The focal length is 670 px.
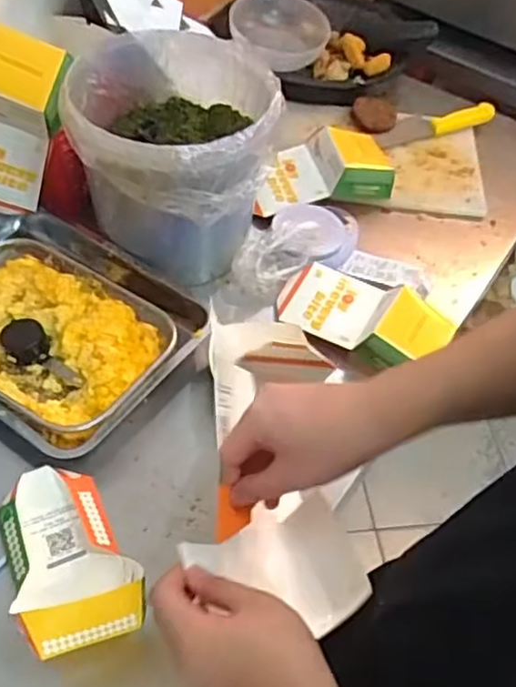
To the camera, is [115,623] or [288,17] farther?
[288,17]

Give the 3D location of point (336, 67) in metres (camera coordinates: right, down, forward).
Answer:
(0.136, -0.472, 1.238)

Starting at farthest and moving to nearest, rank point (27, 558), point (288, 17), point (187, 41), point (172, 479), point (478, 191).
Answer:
point (288, 17)
point (478, 191)
point (187, 41)
point (172, 479)
point (27, 558)

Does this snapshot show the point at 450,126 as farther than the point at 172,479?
Yes

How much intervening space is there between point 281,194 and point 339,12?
0.494 metres

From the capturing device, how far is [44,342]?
84.0 centimetres

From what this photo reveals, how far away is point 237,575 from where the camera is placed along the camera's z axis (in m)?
0.555

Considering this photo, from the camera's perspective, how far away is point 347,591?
54.9cm

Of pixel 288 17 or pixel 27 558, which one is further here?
pixel 288 17

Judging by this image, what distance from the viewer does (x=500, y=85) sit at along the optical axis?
133.6 centimetres

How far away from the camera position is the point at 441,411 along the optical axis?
0.474 meters

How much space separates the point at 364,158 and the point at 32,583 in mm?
776

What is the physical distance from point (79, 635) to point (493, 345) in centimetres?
41.8

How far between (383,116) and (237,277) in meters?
0.475

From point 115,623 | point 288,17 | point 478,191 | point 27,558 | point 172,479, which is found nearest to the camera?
point 115,623

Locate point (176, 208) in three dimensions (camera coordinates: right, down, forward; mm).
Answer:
(-98, -154, 818)

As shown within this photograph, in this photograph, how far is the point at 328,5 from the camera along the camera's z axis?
4.422ft

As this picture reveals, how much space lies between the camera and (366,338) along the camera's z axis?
2.798 feet

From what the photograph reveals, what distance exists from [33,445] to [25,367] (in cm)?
13.0

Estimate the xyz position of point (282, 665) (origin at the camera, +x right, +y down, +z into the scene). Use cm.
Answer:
(1.5, 19.9, 39.3)

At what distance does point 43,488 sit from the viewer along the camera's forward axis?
730 millimetres

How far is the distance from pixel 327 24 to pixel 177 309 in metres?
0.709

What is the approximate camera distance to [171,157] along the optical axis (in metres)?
0.770
